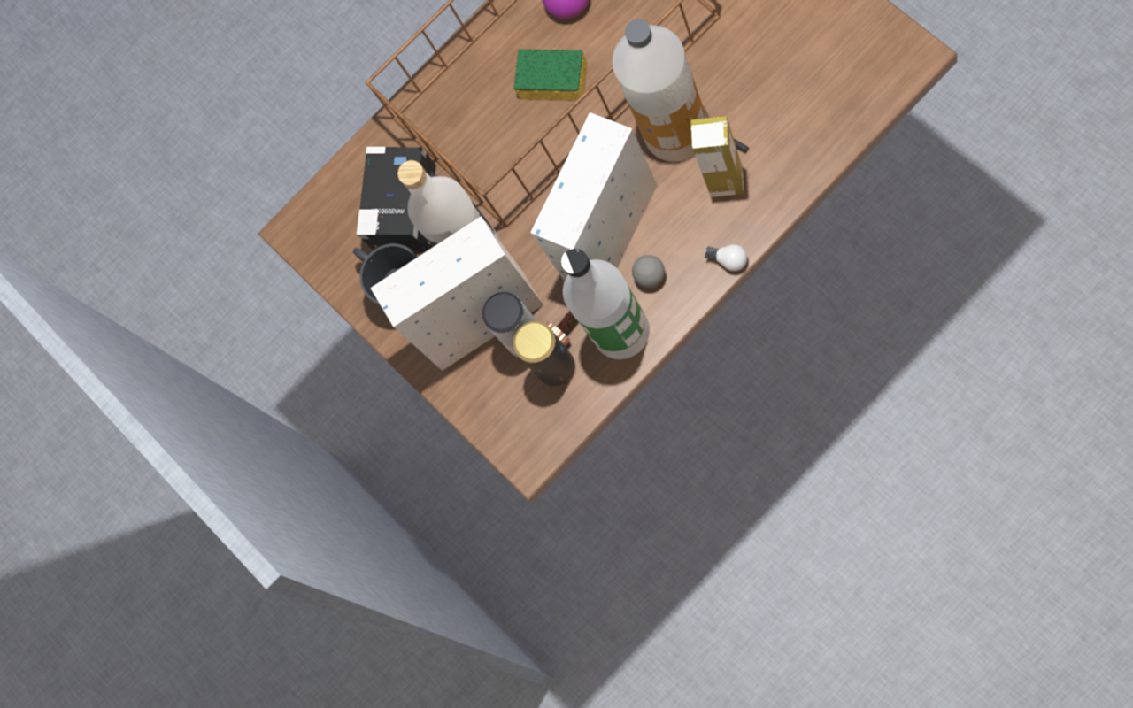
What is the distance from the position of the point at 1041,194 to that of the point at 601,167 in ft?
4.03

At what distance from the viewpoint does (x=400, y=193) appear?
2321 millimetres

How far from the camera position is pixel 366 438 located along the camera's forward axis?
126.44 inches

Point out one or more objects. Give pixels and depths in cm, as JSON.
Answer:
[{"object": "bottle", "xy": [658, 88], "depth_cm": 210.2}]

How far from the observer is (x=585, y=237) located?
213.5 centimetres

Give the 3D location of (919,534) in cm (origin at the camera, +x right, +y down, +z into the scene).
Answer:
(59.7, 30.6, 296.2)

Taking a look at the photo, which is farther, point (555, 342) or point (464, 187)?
point (464, 187)

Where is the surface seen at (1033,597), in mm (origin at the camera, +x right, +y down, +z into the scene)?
(773, 403, 2898)

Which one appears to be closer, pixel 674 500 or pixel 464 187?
pixel 464 187

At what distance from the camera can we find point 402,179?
206.7 cm

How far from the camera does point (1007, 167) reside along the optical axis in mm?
3093

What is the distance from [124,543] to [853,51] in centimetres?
170.3

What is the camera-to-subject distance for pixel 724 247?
225.5 cm

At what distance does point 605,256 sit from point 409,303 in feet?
0.90

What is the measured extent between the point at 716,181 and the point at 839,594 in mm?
989

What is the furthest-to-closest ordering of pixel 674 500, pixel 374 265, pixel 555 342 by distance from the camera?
pixel 674 500, pixel 374 265, pixel 555 342

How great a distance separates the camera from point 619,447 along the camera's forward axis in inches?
122.39

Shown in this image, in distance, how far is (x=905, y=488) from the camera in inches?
117.57
